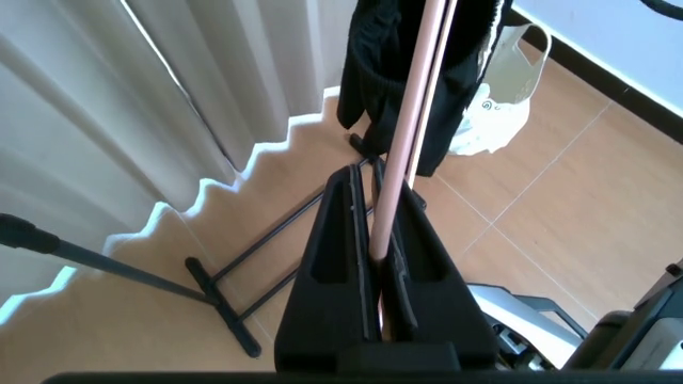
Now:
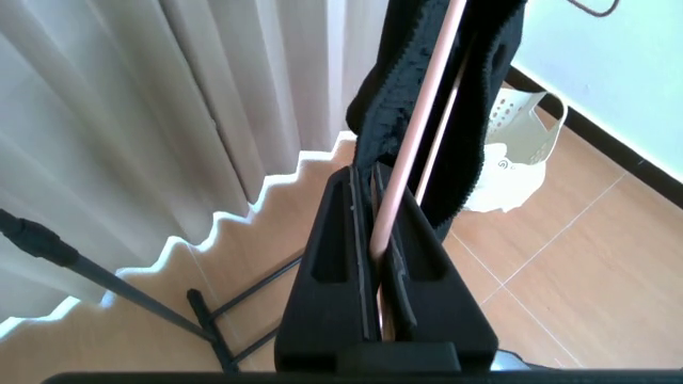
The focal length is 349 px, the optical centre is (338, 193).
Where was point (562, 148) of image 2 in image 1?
[547, 81]
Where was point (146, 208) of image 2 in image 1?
[129, 182]
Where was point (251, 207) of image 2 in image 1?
[238, 175]
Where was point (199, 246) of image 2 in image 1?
[187, 212]
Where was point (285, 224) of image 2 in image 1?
[273, 184]
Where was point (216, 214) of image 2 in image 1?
[202, 181]
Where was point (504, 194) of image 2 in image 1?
[489, 136]
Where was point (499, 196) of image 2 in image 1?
[485, 138]
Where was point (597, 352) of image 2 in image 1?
[580, 278]
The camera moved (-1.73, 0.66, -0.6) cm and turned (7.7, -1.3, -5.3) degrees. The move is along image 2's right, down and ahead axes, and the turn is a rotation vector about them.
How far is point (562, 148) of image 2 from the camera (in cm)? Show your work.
Match in image 1: (547, 81)
Lens distortion: small
Without the rotation = (547, 81) rotated by (-7.7, 1.3, 5.3) degrees = (559, 149)
Disparity in x = 559 - 562 = -3 px, too small to triangulate
Estimated depth ~ 149.9 cm
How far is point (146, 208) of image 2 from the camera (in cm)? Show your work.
Match in image 1: (129, 182)
Lens distortion: small
Without the rotation = (129, 182) rotated by (-7.7, 1.3, 5.3) degrees = (139, 210)
Disparity in x = 139 - 146 = -7 px, too small to triangulate
Estimated depth ~ 100.5 cm
